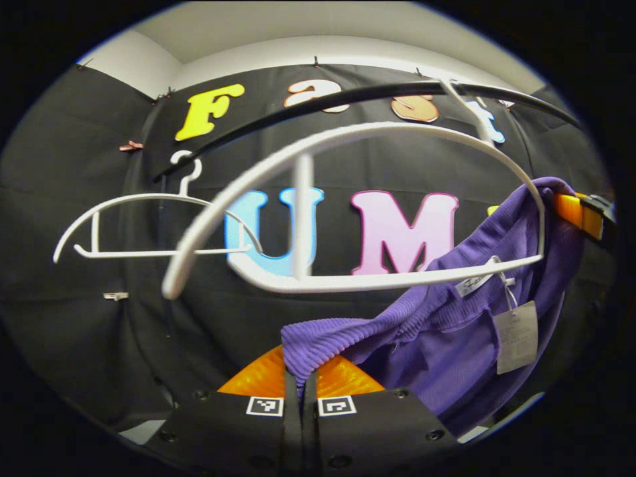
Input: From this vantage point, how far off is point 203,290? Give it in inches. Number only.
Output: 24.4
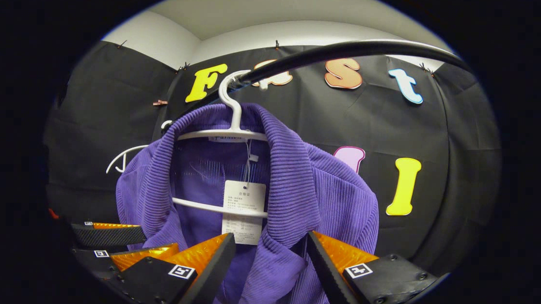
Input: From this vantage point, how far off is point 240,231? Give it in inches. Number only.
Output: 6.2
